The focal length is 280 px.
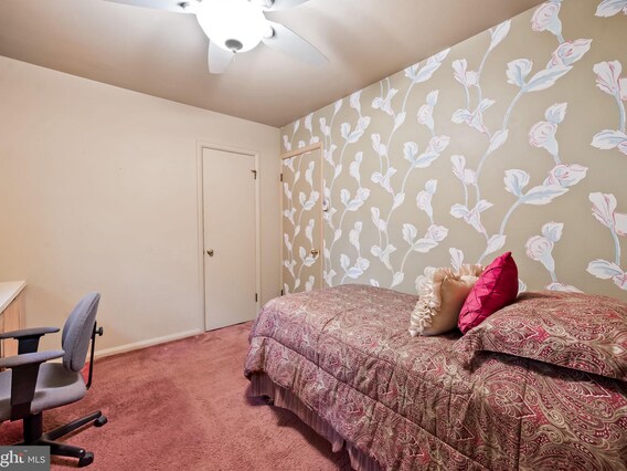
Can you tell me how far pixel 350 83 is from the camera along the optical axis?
8.54 ft

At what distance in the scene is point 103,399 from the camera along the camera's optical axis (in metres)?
2.06

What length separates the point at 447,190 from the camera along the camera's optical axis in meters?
2.09

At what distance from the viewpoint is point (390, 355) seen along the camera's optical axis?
4.03ft

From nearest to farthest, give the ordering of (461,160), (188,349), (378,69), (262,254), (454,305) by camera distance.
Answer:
(454,305) < (461,160) < (378,69) < (188,349) < (262,254)

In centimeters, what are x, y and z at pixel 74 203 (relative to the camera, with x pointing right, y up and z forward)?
(-211, 28, 259)

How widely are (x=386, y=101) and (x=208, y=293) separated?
110 inches

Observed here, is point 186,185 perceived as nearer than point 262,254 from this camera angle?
Yes

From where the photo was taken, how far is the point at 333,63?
7.50ft

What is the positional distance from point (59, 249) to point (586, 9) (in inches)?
161

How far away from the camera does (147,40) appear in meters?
2.03

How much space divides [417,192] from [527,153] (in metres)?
0.78

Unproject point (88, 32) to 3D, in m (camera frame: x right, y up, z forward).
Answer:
(-1.51, 1.37, 1.97)

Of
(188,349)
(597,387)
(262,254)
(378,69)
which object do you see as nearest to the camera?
(597,387)

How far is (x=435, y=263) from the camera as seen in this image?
7.19 ft

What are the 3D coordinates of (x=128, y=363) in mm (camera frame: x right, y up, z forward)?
(-1651, -1148, 2598)

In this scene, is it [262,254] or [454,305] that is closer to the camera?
[454,305]

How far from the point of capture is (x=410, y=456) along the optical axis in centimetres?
106

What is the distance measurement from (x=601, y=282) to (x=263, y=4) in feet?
7.66

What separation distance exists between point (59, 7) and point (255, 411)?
2.79 meters

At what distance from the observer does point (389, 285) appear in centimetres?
254

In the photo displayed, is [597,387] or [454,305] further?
[454,305]

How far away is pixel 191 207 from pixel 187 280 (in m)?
0.81
